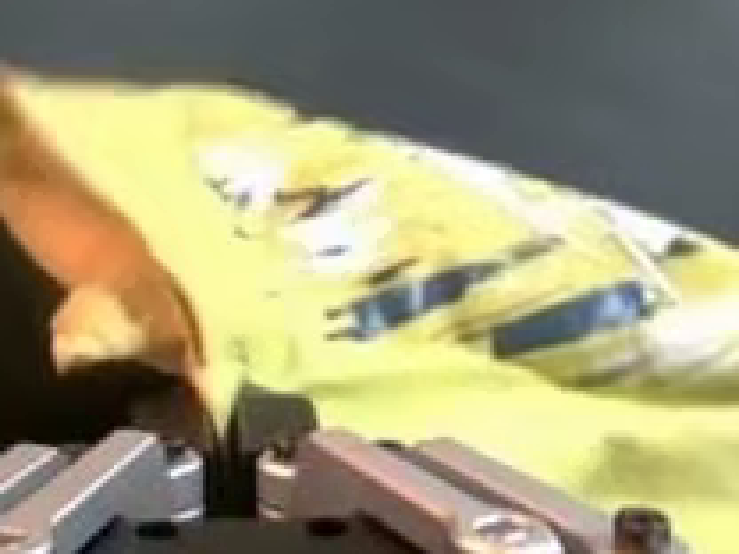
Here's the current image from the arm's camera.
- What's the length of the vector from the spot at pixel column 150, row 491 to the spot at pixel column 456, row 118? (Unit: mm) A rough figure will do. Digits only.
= 226
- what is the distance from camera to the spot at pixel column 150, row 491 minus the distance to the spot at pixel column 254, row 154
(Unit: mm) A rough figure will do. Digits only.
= -99
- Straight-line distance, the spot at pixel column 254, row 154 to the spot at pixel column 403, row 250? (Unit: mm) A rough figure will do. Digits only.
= 44
